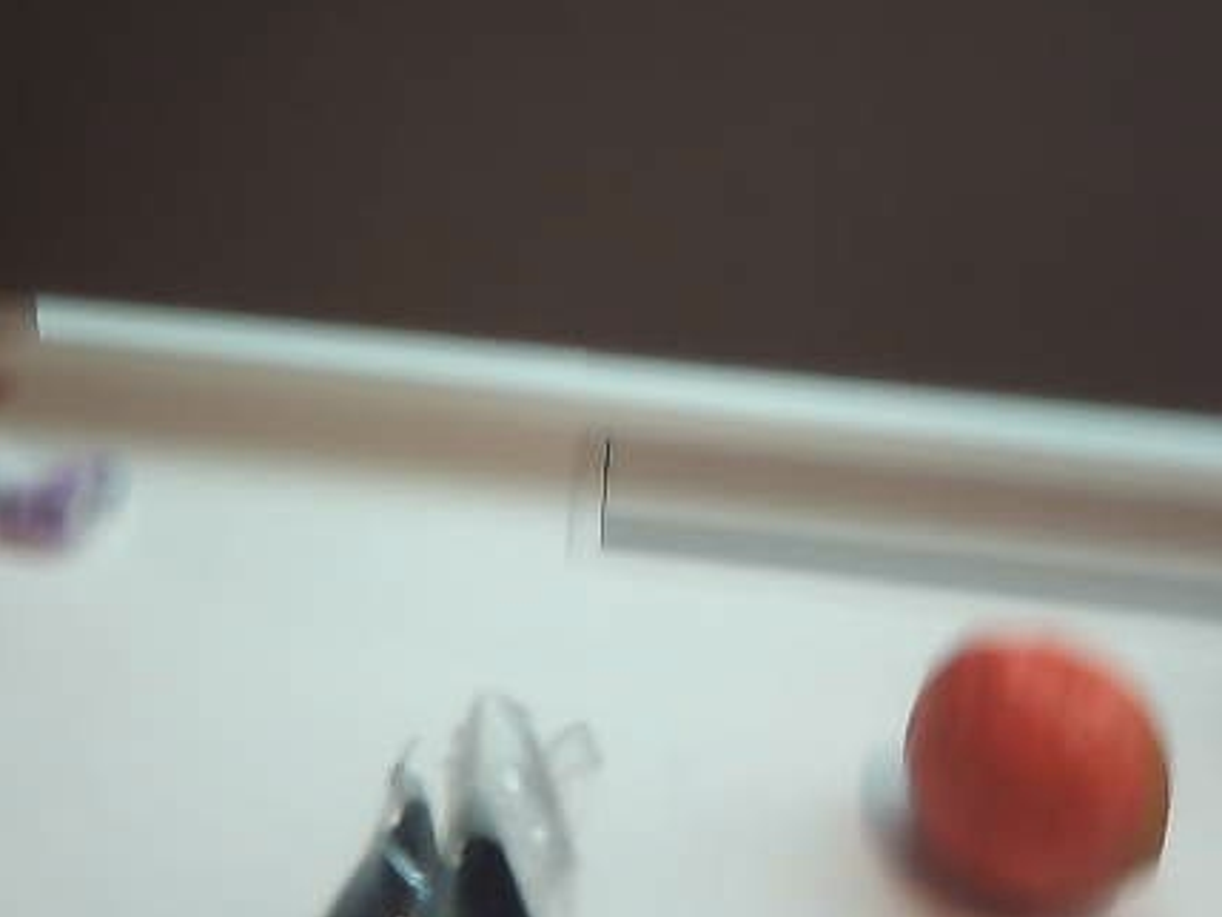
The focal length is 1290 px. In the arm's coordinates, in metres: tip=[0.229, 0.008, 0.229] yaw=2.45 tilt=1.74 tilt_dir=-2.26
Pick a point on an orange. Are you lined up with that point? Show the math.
Orange: pixel (1035, 770)
Spot straight below the gripper: below the image
Gap right in the image ~ 0.148 m
Gap up in the image ~ 0.219 m
Image right, in the arm's axes = (cos(yaw), sin(yaw)) = (cos(2.45), sin(2.45)) = (-0.770, 0.638)
Image up, in the arm's axes = (-sin(yaw), cos(yaw)) = (-0.638, -0.770)
Move = gap right * image right + gap up * image up = 0.148 * (-0.770, 0.638) + 0.219 * (-0.638, -0.770) = (-0.254, -0.074) m
Target = tip + move = (0.229, 0.008) + (-0.254, -0.074) = (-0.025, -0.066) m
Distance to move = sqrt((-0.254)**2 + (-0.074)**2) = 0.265 m
Lined up (within 0.02 m)? 0.265 >= 0.02, so no
